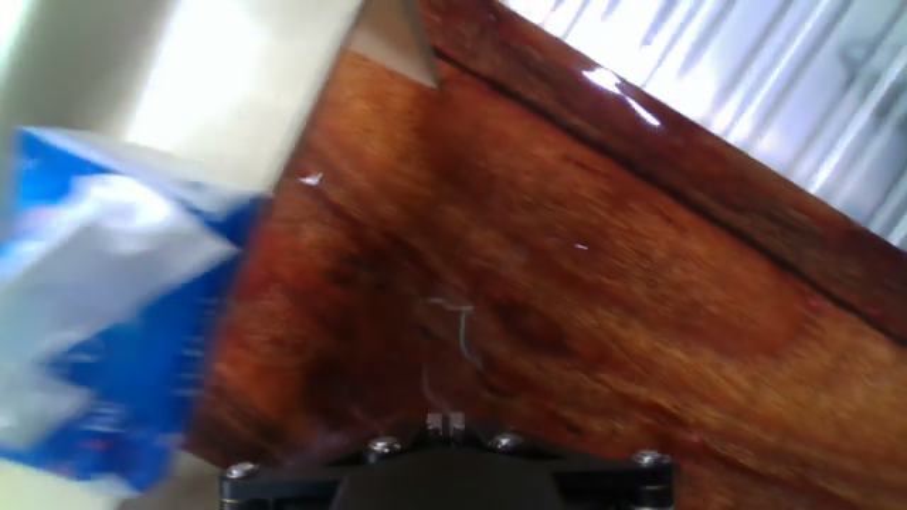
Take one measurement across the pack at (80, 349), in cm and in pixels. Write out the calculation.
Physical size ~ 13.0 cm
Endpoints: (42, 468), (144, 158)
Size in the image = sqrt((144 - 42)**2 + (468 - 158)**2) = 326 px
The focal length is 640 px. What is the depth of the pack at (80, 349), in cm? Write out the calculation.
Distance = focal length * physical size / size in the image = 640 * 13.0 / 326 = 25.5 cm
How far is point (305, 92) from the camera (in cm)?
29.3
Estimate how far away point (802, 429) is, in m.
0.533
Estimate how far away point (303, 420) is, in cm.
56.3
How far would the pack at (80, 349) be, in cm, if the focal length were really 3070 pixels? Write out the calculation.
Distance = focal length * physical size / size in the image = 3070 * 13.0 / 326 = 122.4 cm
